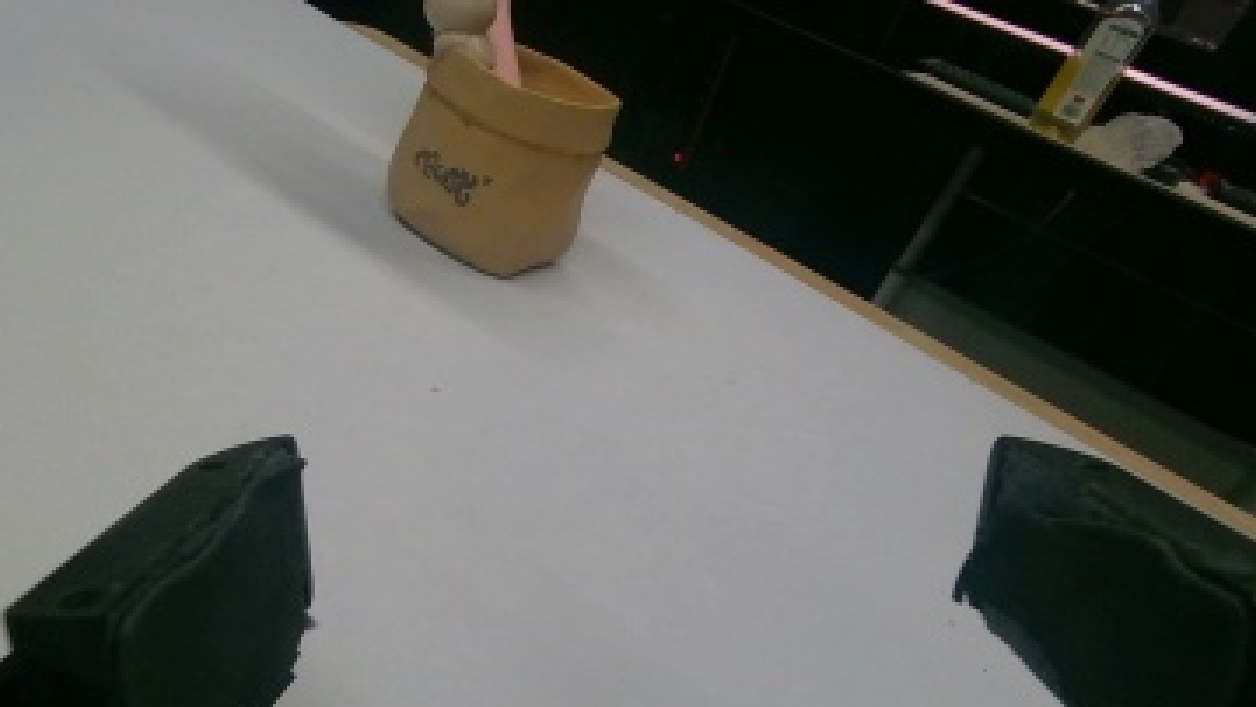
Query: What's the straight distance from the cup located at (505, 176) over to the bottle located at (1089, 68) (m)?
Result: Looks like 1.14 m.
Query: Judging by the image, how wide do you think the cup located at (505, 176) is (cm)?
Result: Around 8 cm, I'd say.
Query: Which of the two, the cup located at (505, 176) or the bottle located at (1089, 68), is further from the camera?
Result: The farther one is the bottle.
